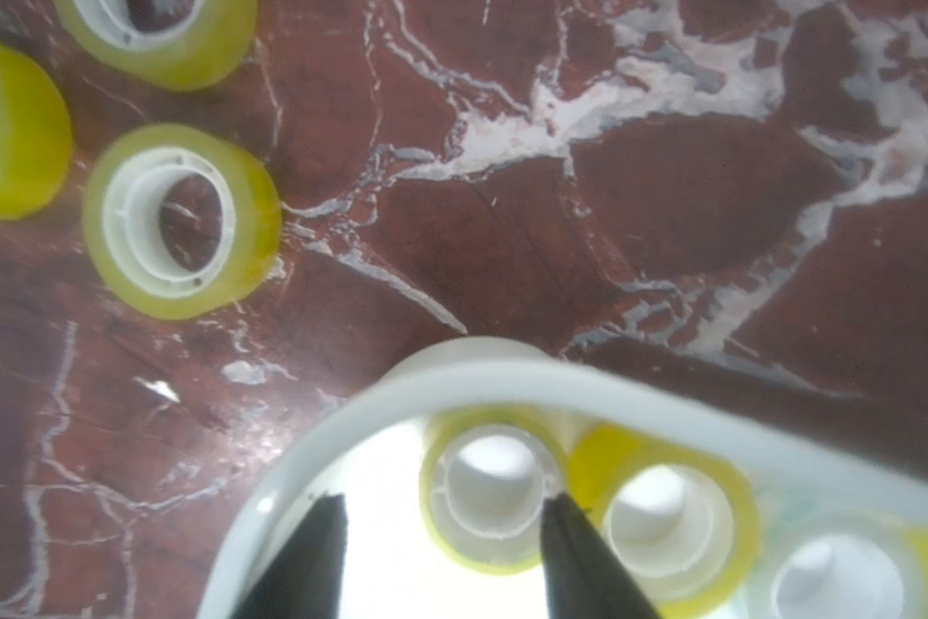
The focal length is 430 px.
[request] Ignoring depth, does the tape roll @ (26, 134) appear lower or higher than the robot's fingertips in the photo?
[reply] higher
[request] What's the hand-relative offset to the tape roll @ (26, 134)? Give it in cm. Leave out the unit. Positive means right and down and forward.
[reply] -11.2, -6.7, 5.5
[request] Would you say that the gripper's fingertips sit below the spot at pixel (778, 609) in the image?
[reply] no
